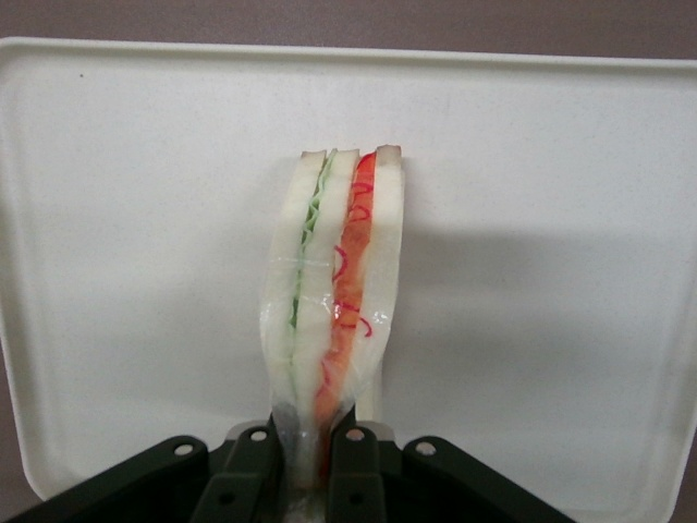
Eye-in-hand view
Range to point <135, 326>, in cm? 23.6
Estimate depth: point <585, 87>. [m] 0.197
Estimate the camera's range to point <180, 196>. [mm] 218
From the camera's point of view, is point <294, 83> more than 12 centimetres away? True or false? True.
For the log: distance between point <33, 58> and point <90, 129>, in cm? 4.0
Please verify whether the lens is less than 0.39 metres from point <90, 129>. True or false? True.
